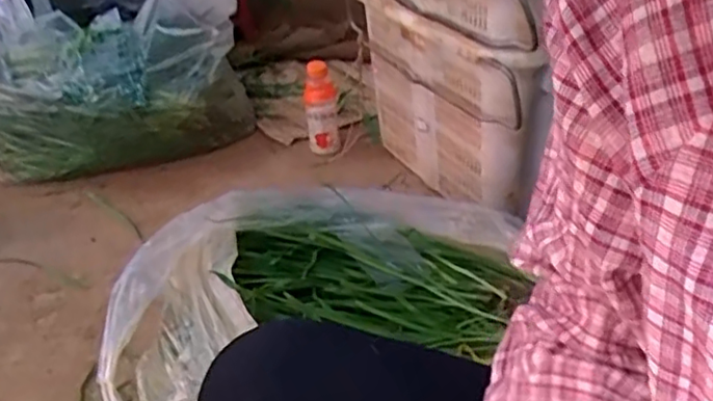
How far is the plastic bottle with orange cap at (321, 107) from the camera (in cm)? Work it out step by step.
Endpoints: (318, 60), (323, 155)
Real size ≈ 19.6 cm
Apparent size = √((323 − 318)² + (155 − 60)²) = 95 px
Focal length ≈ 670 px
Depth = focal length × real size ÷ apparent size = 670 × 19.6 ÷ 95 = 138.2 cm
